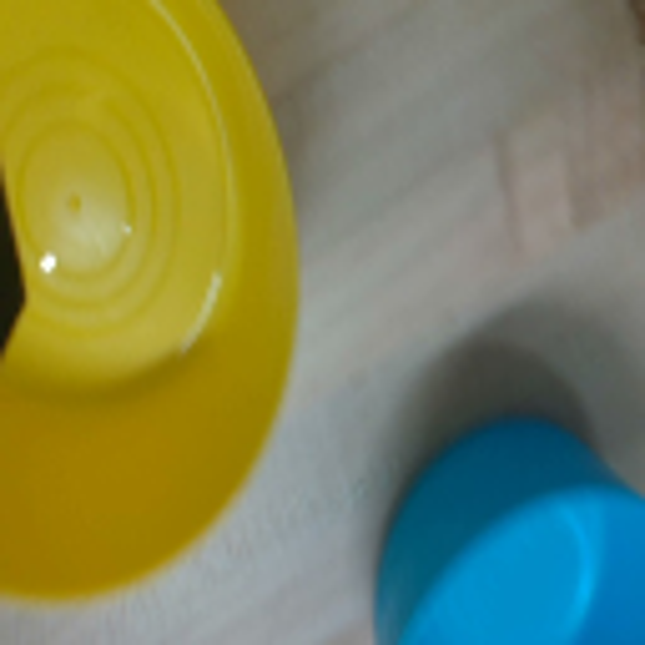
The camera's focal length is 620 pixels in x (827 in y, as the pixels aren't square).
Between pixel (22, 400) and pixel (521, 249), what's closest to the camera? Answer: Pixel (22, 400)
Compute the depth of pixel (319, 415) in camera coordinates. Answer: Approx. 228 millimetres
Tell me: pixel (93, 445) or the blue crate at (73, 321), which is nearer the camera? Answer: This photo doesn't show any blue crate.
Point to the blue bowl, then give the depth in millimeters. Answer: (516, 541), 256 millimetres
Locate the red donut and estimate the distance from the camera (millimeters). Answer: I can't see the red donut here.
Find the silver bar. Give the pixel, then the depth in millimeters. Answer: I don't see a silver bar.
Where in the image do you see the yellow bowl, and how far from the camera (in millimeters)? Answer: (113, 304), 193 millimetres
